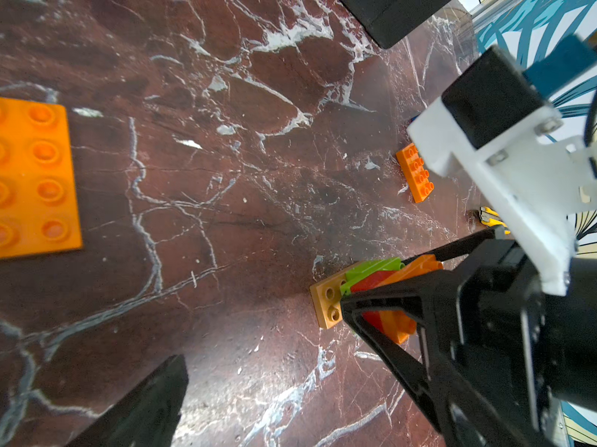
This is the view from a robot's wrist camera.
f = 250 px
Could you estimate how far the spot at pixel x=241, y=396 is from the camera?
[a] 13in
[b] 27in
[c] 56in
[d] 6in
[d]
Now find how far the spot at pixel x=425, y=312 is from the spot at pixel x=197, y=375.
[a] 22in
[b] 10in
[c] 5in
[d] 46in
[c]
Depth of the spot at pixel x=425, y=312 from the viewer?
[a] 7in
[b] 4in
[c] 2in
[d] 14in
[b]
